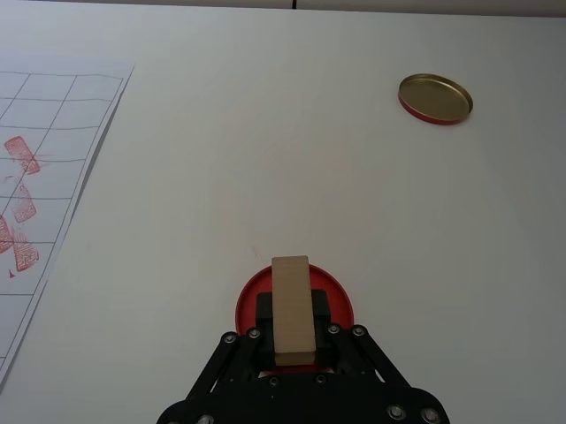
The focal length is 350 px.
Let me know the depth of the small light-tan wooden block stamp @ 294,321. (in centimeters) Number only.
15.7
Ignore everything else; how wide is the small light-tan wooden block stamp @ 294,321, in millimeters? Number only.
18
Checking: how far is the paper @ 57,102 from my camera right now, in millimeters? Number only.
278
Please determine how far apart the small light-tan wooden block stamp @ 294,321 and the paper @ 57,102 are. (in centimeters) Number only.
26.2
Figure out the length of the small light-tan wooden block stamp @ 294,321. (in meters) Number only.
0.049
